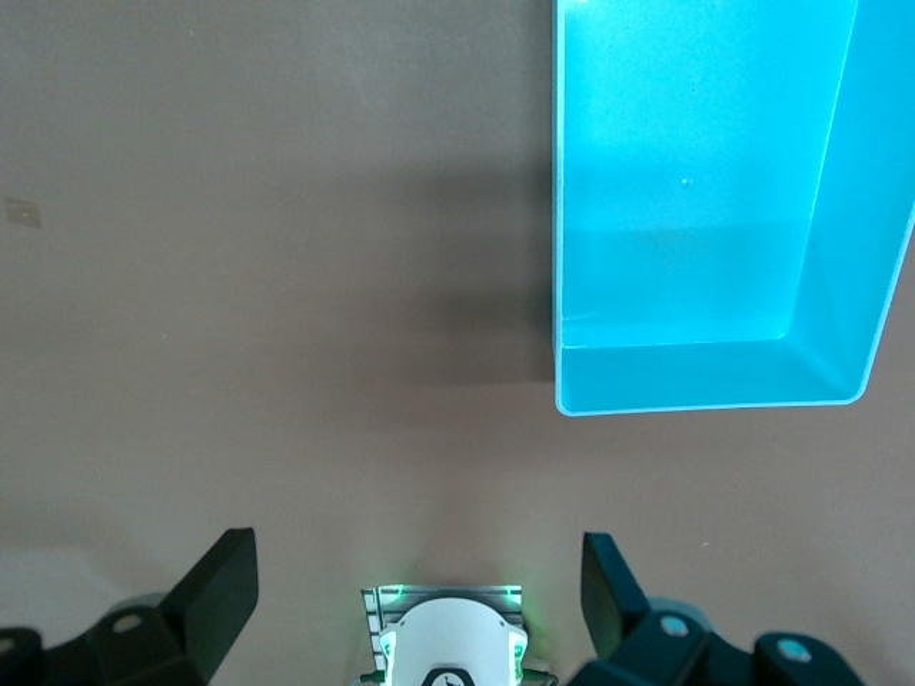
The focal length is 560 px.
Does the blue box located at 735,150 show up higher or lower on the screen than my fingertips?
In the shot, the blue box located at 735,150 appears higher than the fingertips.
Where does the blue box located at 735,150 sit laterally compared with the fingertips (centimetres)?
23.7 cm right to line up with the blue box located at 735,150.
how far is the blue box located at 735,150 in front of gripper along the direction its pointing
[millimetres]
Around 305 mm to go.
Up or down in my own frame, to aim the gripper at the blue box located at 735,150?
For pointing at the blue box located at 735,150, the required vertical shift in gripper coordinates is up.
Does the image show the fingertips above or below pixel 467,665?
In the image, the fingertips are above pixel 467,665.
